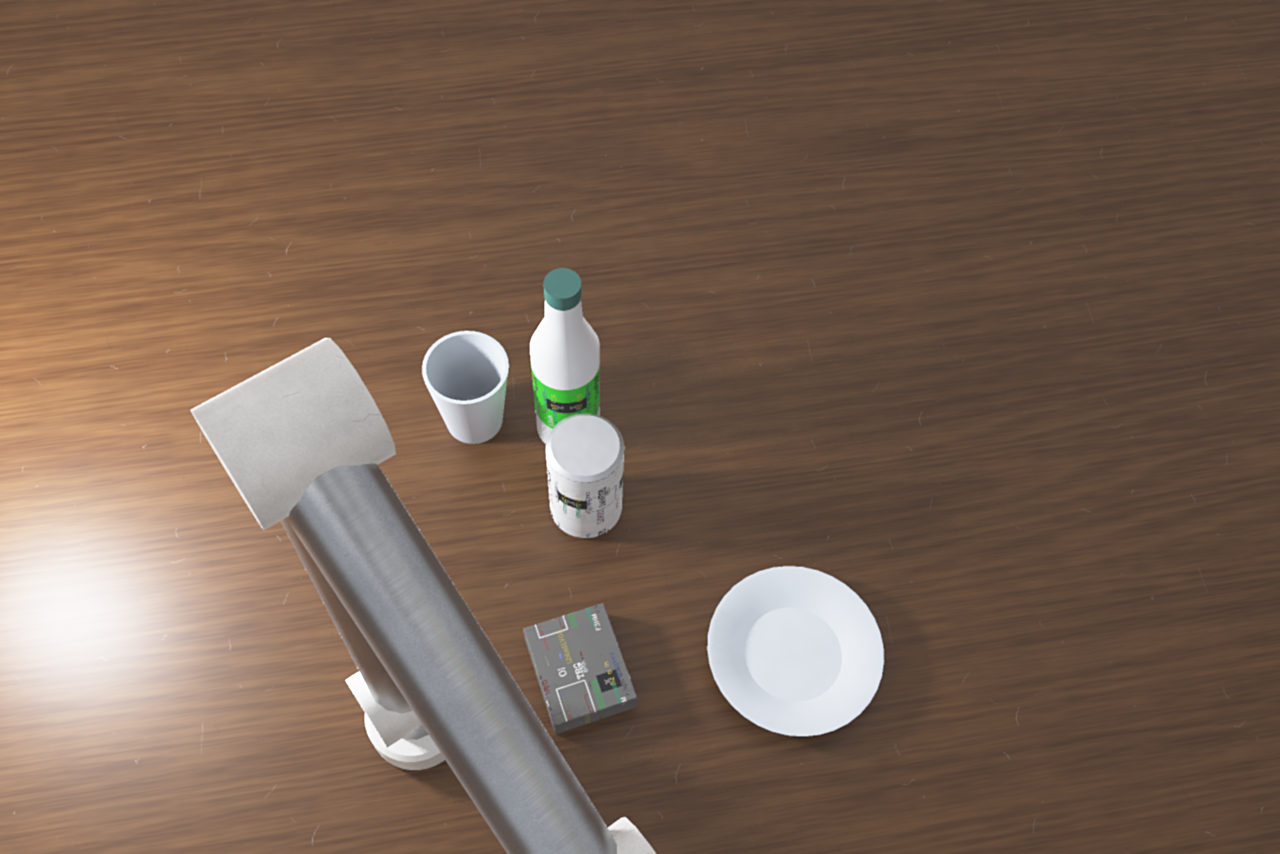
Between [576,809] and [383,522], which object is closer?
[383,522]

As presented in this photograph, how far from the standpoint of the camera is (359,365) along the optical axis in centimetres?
120.7

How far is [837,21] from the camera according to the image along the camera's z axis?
1.46 metres

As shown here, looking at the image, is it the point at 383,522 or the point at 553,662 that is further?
the point at 553,662

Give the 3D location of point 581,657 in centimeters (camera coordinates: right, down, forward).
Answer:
(-5.0, 19.5, 104.0)

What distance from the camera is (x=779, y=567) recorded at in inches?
43.17

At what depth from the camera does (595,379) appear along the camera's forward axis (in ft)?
3.55

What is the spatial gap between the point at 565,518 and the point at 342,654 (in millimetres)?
226

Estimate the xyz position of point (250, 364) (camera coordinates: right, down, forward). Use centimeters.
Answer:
(-38.2, -6.1, 120.4)

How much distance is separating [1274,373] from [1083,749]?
1.513 ft

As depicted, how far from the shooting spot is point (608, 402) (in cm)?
119.5

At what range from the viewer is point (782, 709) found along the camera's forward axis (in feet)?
3.42

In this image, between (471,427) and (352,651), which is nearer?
(352,651)

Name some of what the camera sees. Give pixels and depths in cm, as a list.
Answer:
- can (585,474): 102.0 cm
- plate (795,651): 107.4 cm

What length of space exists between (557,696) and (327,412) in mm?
555

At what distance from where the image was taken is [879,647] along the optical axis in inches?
41.86

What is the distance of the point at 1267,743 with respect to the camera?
105.1cm

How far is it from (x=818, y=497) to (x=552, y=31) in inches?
25.92
